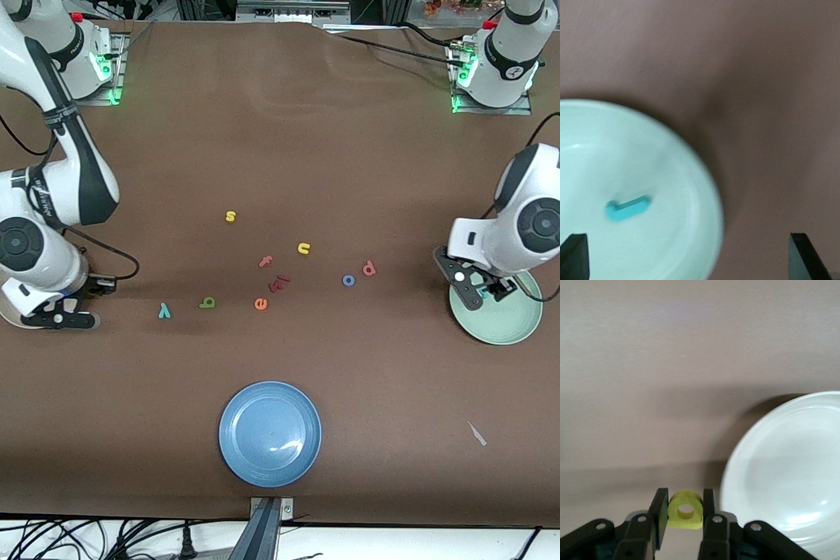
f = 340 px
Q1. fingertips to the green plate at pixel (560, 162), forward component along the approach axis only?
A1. 8.1 cm.

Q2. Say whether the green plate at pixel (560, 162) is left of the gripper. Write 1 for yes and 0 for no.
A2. 1

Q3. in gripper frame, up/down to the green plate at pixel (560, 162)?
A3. 1.9 cm up.

